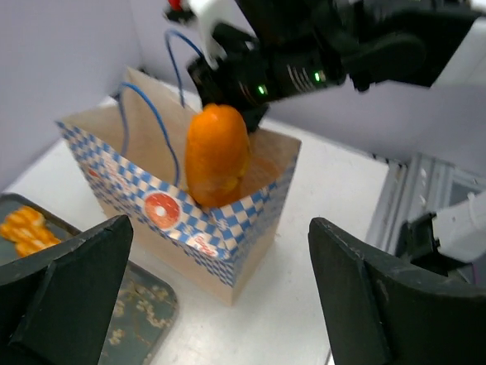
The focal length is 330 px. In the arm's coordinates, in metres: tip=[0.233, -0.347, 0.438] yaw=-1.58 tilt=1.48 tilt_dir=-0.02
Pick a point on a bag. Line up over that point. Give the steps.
Bag: pixel (215, 246)
Spot straight below the gripper: (219, 353)
Gap right in the image ~ -0.006 m
Gap up in the image ~ 0.084 m
Image right, in the arm's axes = (cos(yaw), sin(yaw)) = (cos(-1.58), sin(-1.58)) = (-0.009, -1.000)
Image up, in the arm's axes = (-sin(yaw), cos(yaw)) = (1.000, -0.009)
Move = gap right * image right + gap up * image up = -0.006 * (-0.009, -1.000) + 0.084 * (1.000, -0.009) = (0.084, 0.005) m
Target = tip + move = (0.233, -0.347) + (0.084, 0.005) = (0.317, -0.342) m
Distance to move = sqrt(0.084**2 + 0.005**2) = 0.084 m
Lined up before moving (within 0.02 m)? 0.084 >= 0.02, so no
